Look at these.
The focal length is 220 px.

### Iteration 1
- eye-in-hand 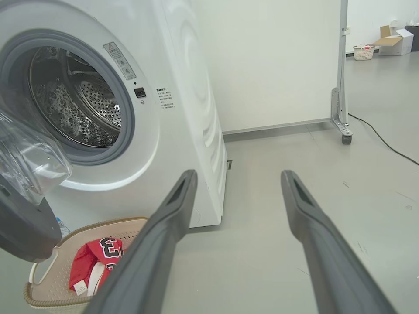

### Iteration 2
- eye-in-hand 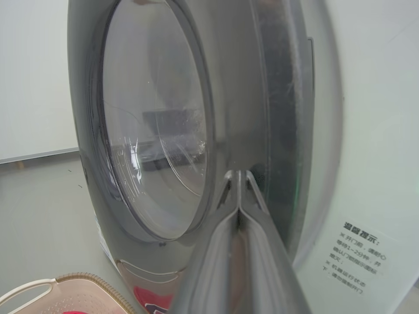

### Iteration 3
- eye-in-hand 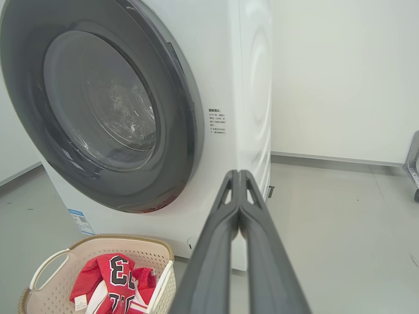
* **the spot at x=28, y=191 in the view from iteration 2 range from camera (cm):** 98
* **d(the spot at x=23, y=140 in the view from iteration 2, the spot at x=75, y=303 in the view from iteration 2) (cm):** 85
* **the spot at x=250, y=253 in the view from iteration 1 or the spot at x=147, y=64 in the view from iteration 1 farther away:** spot at x=250, y=253 in the view from iteration 1
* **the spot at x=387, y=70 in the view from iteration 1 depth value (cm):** 195
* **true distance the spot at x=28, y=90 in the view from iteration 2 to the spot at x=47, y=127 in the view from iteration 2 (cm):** 16
